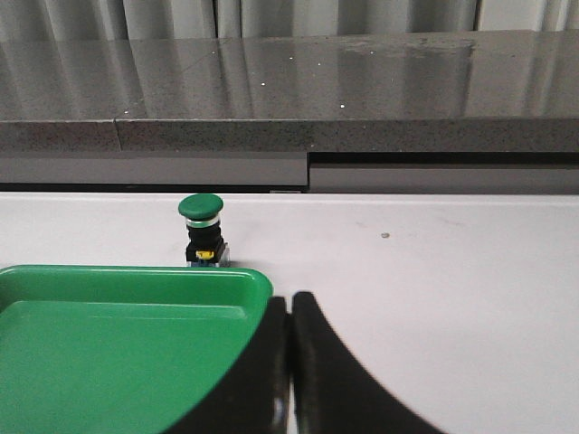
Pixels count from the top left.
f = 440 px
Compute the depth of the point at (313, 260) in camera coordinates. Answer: Maybe 17 in.
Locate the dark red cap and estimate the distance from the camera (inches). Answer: No dark red cap in view, so I can't say.
